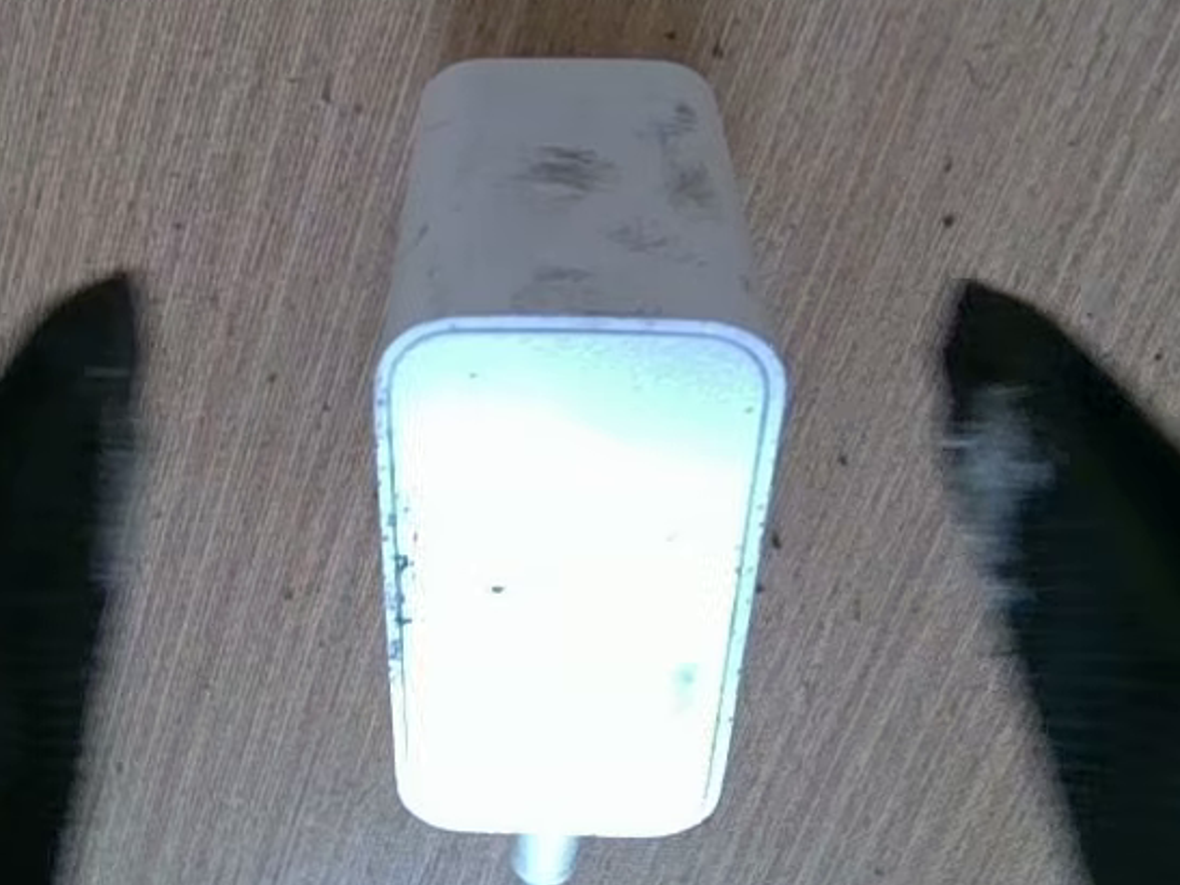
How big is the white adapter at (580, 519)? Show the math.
Real span ≈ 6.8 cm
Edge pixels: (580, 61), (580, 836)
Span in pixels = 836 − 61 = 775 px
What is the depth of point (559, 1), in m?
0.141
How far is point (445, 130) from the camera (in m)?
0.117
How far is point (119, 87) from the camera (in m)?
0.146
